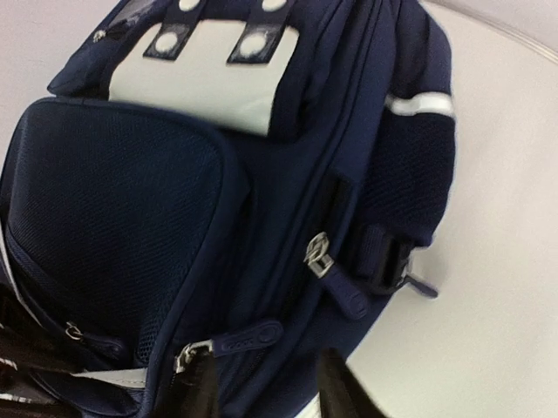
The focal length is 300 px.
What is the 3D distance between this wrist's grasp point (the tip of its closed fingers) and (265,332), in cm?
2.2

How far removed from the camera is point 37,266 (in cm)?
12.4

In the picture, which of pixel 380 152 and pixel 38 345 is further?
pixel 380 152

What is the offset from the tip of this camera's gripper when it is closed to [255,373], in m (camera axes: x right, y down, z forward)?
(-0.010, 0.021, 0.026)

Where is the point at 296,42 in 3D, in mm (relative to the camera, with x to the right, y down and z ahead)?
(11, -79, 126)

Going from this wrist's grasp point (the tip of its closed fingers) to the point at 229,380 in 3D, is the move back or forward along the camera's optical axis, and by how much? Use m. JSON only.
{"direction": "forward", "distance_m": 0.022}

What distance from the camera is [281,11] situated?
0.13 m

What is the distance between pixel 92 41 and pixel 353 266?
0.774ft

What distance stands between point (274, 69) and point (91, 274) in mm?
123

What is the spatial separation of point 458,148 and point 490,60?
11.5 centimetres

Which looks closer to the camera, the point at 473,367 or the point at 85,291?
the point at 85,291

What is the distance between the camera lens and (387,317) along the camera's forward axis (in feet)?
0.60

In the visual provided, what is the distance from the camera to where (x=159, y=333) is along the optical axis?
9.8cm

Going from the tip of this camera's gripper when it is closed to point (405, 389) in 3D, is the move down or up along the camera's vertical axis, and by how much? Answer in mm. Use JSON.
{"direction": "down", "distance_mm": 70}

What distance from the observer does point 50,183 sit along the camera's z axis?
0.427 ft

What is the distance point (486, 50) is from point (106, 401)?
389 millimetres

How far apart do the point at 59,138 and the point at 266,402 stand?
174mm

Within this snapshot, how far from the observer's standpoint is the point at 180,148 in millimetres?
114

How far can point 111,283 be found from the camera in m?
0.11

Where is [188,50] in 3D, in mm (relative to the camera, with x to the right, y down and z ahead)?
(-45, -85, 141)

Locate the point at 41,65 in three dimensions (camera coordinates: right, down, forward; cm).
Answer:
(-44.8, -27.9, 41.5)

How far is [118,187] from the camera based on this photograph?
0.12 meters

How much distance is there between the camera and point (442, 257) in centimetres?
18.3

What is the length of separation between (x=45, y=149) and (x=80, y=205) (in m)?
0.05

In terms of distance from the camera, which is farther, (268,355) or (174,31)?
(174,31)
